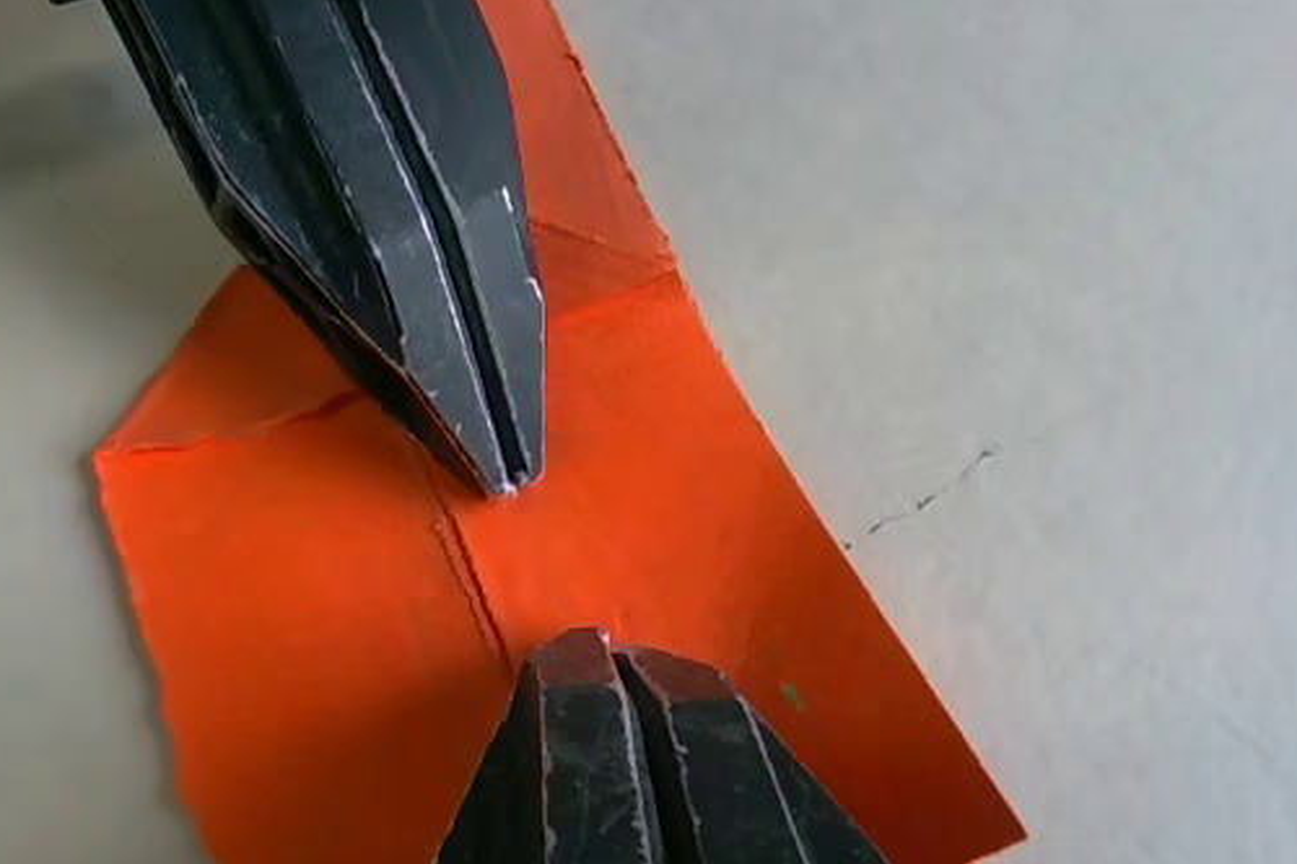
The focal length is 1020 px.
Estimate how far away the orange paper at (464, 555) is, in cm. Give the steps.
Physical size: about 7.4 cm
Opposite edges: (170, 721), (740, 400)
Apparent size = sqrt((740 - 170)^2 + (721 - 400)^2) = 654 px
Distance = focal length * physical size / apparent size = 1020 * 7.4 / 654 = 11.5 cm
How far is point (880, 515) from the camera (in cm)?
11.5
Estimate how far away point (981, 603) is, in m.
0.110
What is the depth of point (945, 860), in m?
0.098
